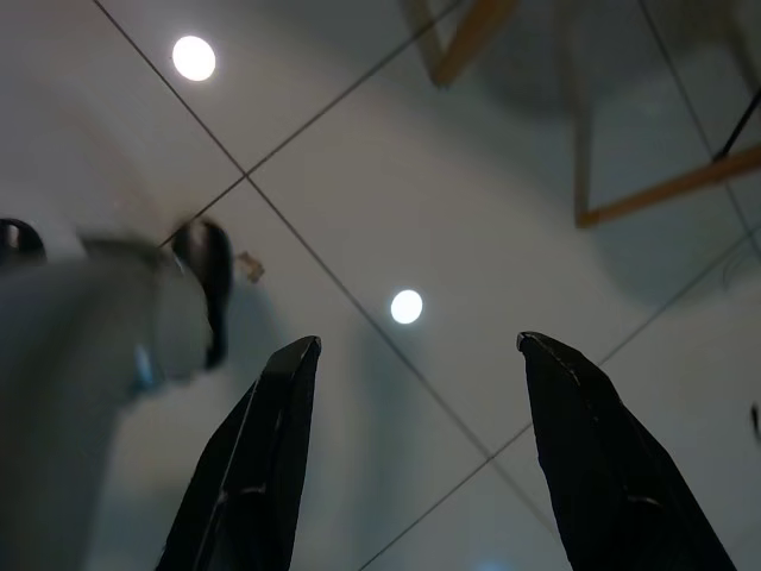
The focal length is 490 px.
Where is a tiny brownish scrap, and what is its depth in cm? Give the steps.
Position in the image: (251, 268)
Endpoints: (240, 252), (260, 279)
Span in the image = √((260 - 240)² + (279 - 252)²) = 34 px
True span ≈ 4.7 cm
Distance = focal length × true span / span in the image = 490 × 4.7 / 34 = 67.7 cm
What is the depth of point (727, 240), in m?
0.904
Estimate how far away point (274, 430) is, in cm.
7.8
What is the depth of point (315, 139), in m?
0.690
